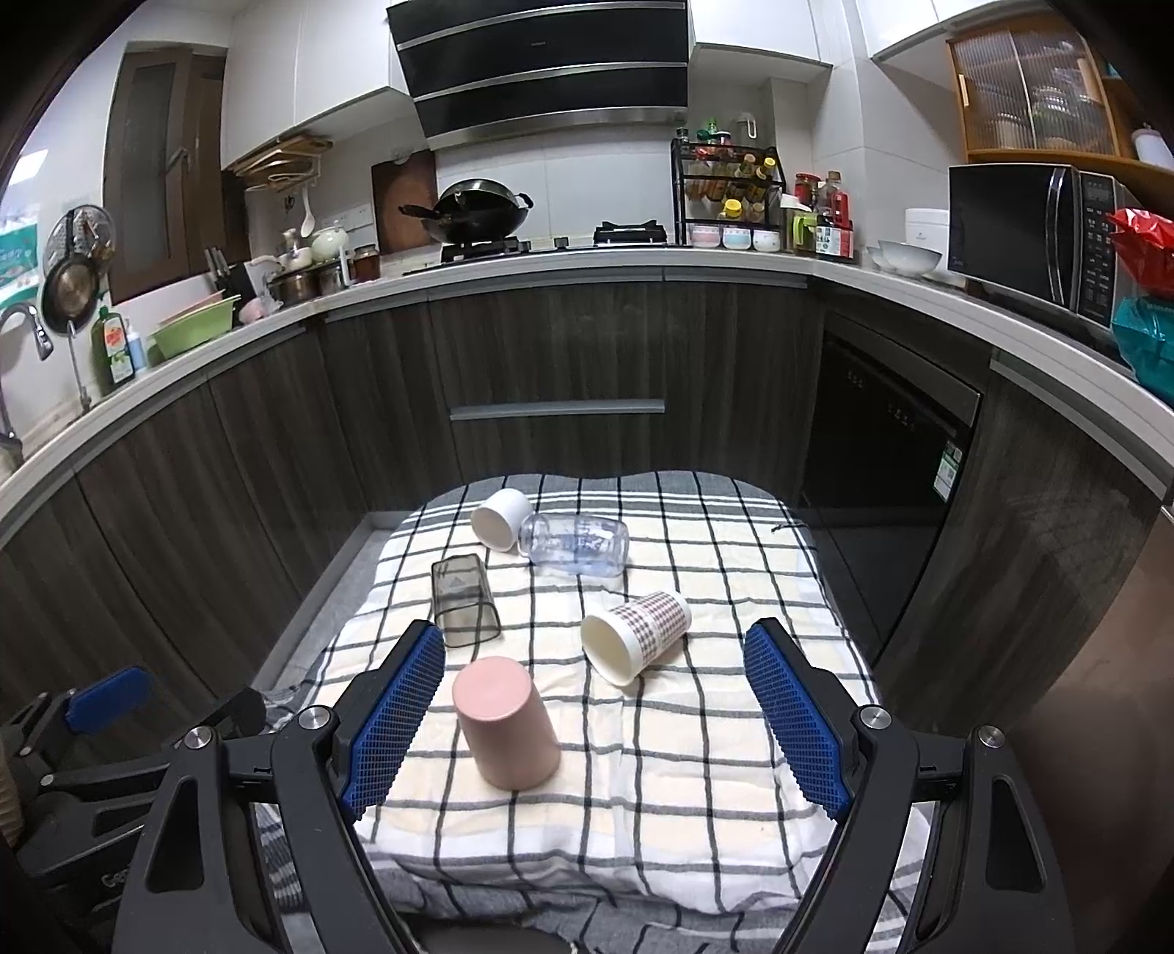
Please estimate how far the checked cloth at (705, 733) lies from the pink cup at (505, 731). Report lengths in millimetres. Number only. 183
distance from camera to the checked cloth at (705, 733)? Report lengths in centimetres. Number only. 35.5
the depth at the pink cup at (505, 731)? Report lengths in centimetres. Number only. 27.8
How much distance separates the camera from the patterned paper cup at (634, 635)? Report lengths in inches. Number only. 15.2
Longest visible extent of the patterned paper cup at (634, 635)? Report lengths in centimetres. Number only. 10.3
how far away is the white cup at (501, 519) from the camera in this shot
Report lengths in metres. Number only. 0.562
